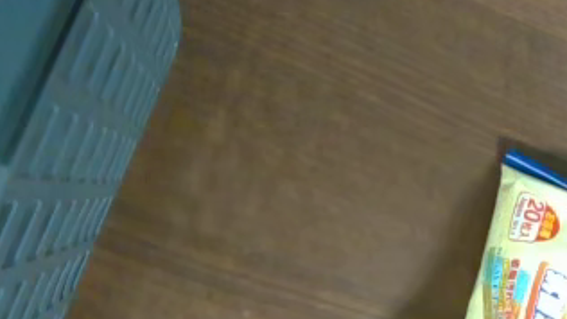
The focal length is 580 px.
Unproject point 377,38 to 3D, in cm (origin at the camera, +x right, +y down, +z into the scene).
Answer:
(7.1, -9.0, 44.0)

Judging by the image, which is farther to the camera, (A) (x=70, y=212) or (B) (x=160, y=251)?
(B) (x=160, y=251)

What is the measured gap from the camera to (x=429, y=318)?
16.44 inches

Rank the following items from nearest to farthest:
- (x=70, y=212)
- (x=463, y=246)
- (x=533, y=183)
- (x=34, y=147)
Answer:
1. (x=34, y=147)
2. (x=70, y=212)
3. (x=533, y=183)
4. (x=463, y=246)

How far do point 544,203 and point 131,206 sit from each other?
0.958 ft

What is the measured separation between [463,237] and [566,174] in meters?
0.095

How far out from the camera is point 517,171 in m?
0.402

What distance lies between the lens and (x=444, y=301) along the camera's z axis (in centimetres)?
41.9

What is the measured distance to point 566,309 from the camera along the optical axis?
377 mm

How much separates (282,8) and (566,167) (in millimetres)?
246

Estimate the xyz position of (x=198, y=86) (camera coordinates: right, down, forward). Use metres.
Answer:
(-0.058, -0.050, 0.439)

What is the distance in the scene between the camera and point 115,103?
0.302 m

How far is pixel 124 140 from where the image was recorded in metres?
0.364

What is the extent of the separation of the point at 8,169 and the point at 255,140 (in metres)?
0.278

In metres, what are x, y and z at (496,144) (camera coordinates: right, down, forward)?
(0.162, -0.012, 0.430)

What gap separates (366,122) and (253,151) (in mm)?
85

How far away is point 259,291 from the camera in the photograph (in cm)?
42.3

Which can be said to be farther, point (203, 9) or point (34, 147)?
point (203, 9)

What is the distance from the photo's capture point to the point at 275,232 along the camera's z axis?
0.427 m

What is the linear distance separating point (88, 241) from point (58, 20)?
23.9 cm

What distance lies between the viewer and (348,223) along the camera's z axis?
16.78 inches

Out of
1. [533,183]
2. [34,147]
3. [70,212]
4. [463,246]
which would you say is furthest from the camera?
[463,246]

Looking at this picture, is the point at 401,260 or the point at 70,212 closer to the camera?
the point at 70,212
